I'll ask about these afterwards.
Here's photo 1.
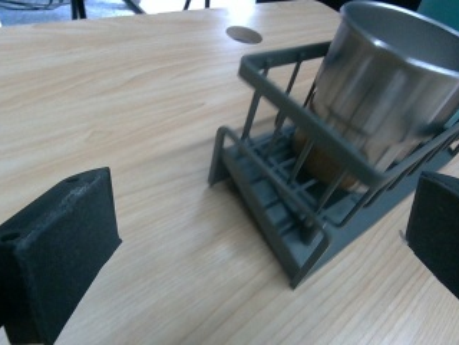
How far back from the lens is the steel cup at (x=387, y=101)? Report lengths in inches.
Estimated at 5.4in.

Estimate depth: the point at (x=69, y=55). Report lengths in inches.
It's about 12.2in away.

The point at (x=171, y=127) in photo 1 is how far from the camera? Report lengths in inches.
Somewhere near 10.5in.

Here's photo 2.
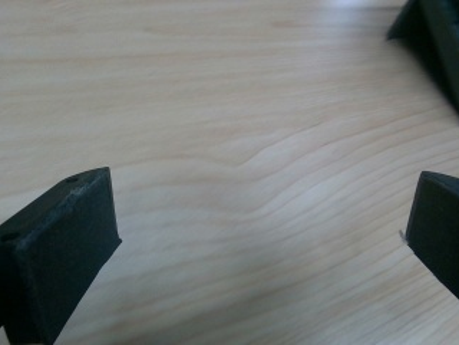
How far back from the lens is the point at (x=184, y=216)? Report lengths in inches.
The depth is 5.4in.

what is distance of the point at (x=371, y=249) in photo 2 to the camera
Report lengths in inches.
It's about 5.6in away.

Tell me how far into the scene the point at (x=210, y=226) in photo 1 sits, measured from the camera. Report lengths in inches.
It's about 8.2in away.

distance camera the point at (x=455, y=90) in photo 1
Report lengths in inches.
Its depth is about 5.0in.

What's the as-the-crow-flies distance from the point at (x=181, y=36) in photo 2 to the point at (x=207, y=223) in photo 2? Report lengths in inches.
Estimated: 5.1in.

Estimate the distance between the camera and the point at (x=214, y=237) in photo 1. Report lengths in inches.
Around 8.0in.

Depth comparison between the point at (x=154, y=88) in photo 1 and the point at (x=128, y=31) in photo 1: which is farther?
My answer is the point at (x=128, y=31) in photo 1.

